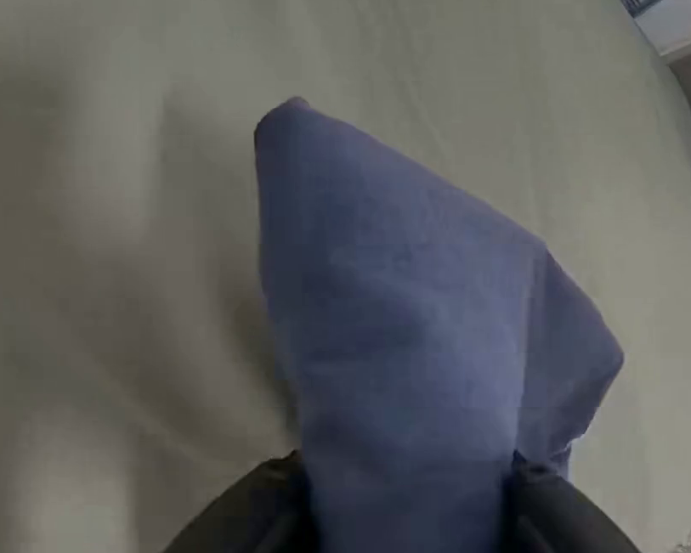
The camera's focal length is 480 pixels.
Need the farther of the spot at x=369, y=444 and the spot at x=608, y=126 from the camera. The spot at x=608, y=126.
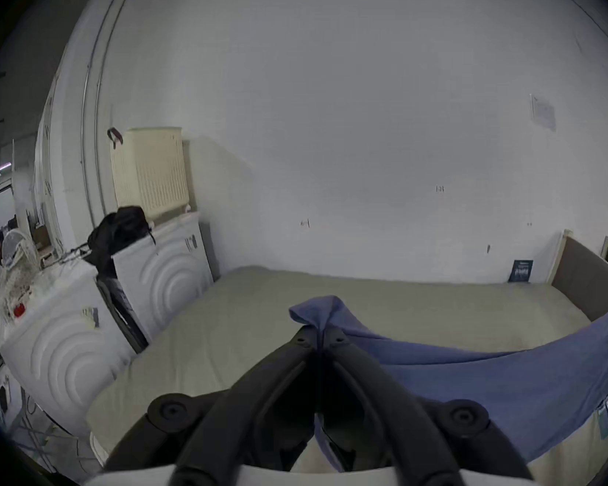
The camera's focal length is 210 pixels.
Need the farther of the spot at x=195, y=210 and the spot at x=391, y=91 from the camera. The spot at x=195, y=210.
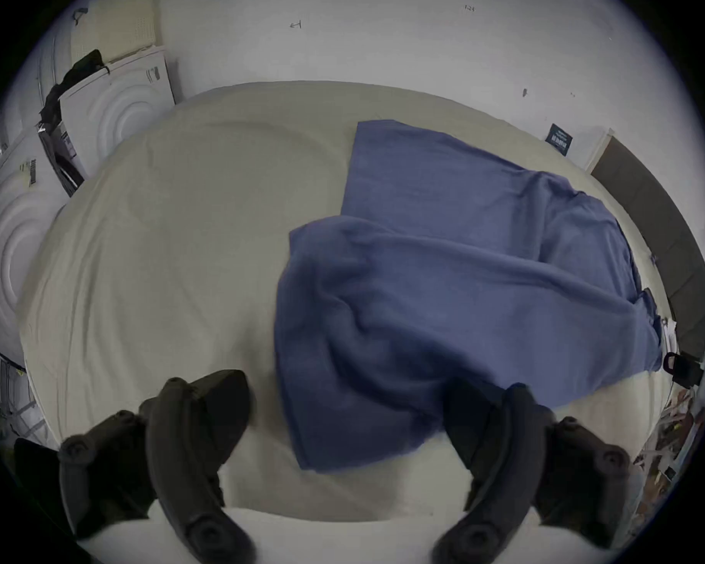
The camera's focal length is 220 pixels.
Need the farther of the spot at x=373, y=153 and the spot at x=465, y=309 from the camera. The spot at x=373, y=153.
